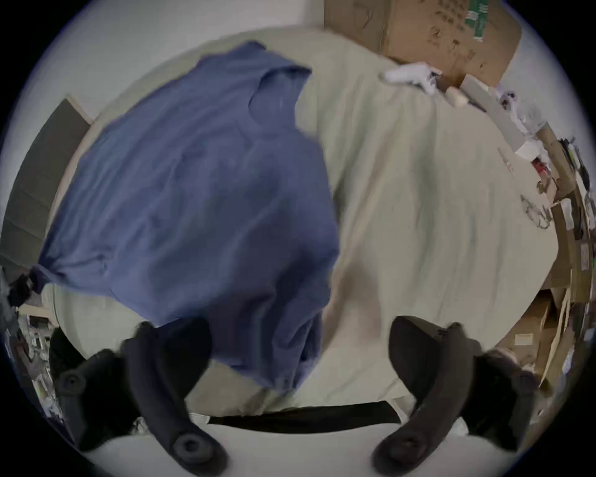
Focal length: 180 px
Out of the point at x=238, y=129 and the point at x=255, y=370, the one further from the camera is the point at x=238, y=129.
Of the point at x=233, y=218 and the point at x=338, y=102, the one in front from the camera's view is the point at x=233, y=218.
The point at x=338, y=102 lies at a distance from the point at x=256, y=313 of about 218 mm.
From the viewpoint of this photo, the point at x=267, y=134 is 124 mm away.
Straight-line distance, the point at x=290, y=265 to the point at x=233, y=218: 50 mm.
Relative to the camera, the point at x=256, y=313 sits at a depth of 104 mm.
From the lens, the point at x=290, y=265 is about 113 mm away.
